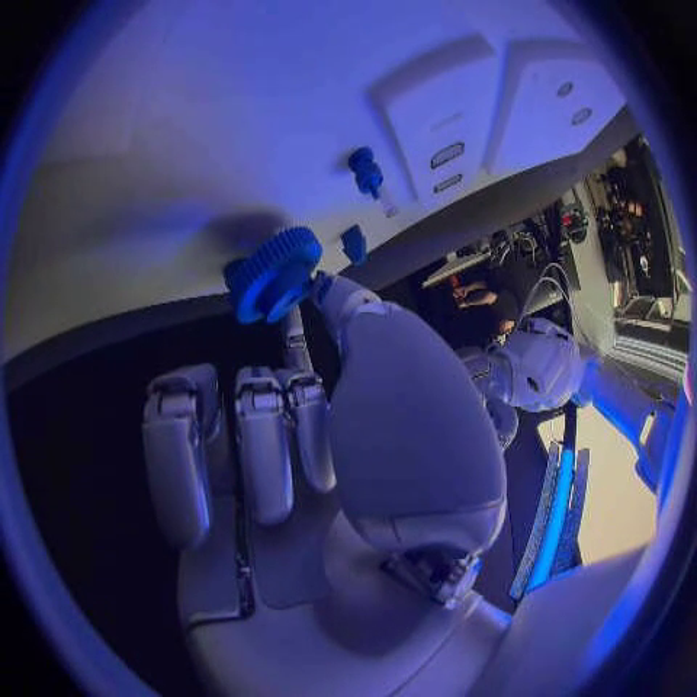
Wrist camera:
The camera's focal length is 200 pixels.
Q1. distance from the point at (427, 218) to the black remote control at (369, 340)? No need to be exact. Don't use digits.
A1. black remote control not visible

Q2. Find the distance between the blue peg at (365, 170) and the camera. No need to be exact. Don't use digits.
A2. eight centimetres

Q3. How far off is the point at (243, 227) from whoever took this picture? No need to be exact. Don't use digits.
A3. ten centimetres

